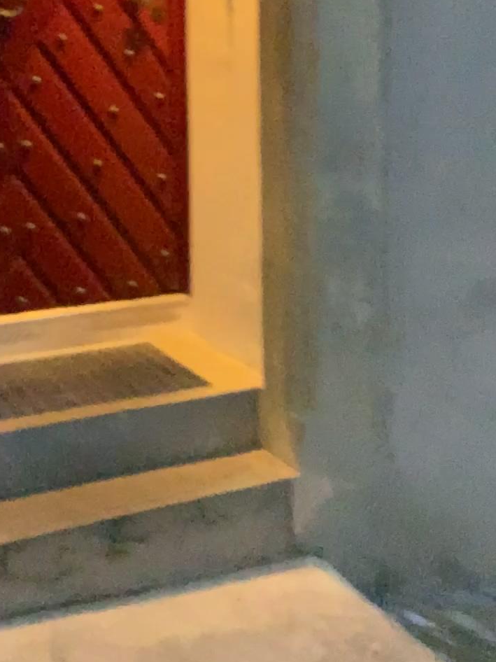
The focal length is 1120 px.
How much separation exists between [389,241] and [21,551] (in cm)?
125

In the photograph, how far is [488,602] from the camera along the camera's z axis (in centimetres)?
337

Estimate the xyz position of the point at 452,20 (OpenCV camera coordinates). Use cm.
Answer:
(55, -84, 300)

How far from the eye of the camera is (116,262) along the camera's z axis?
11.9ft

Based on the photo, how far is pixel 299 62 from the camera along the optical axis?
2830 millimetres

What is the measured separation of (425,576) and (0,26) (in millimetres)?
2044

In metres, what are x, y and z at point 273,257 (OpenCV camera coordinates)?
(0.07, -0.20, 2.96)

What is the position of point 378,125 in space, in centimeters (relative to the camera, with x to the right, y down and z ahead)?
(35, -54, 297)

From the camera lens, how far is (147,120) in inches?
141

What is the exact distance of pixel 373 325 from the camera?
3.09 metres

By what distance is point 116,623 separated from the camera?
8.92 feet

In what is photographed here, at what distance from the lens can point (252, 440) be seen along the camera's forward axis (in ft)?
10.2

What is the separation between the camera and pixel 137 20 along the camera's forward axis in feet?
11.4

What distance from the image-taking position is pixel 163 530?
288cm
